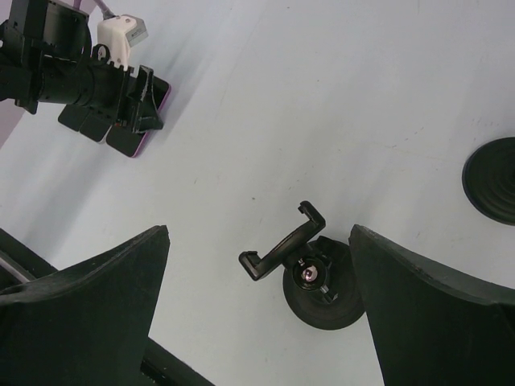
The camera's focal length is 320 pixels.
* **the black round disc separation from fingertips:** 36 centimetres.
